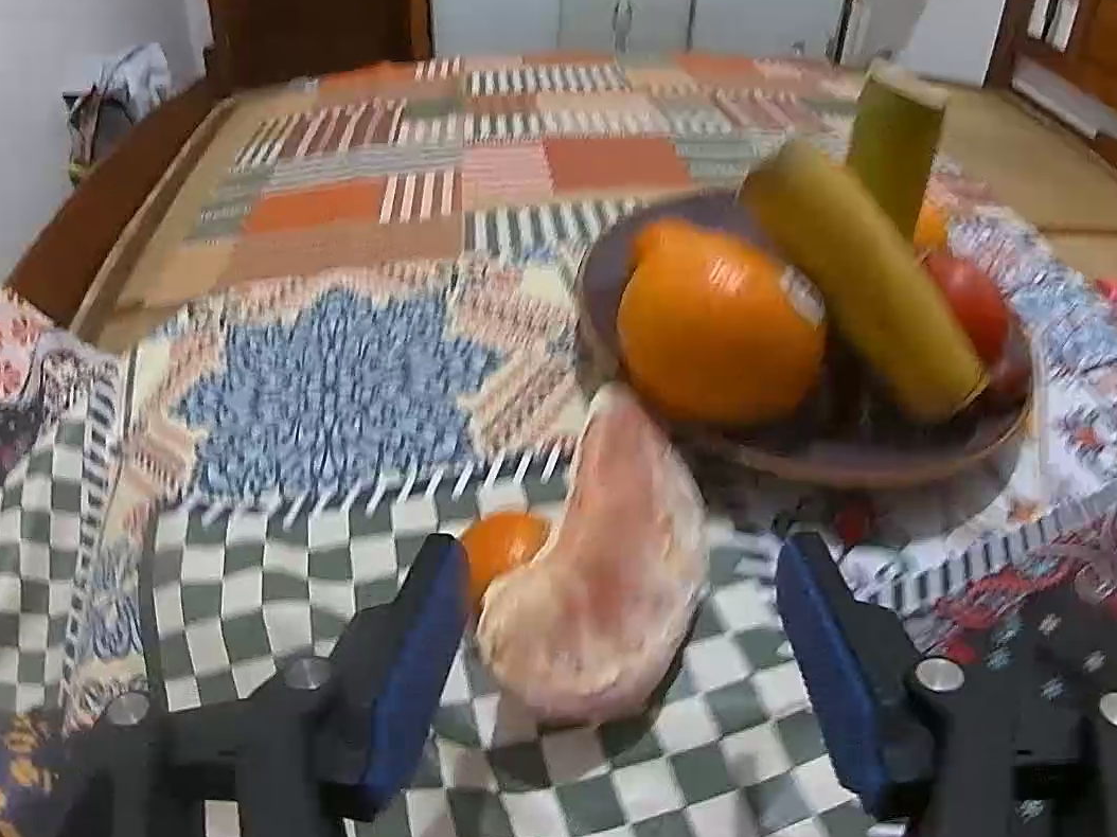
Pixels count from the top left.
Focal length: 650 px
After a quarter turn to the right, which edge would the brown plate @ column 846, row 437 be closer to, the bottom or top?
Bottom.
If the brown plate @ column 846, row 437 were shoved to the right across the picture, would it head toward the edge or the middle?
The edge.
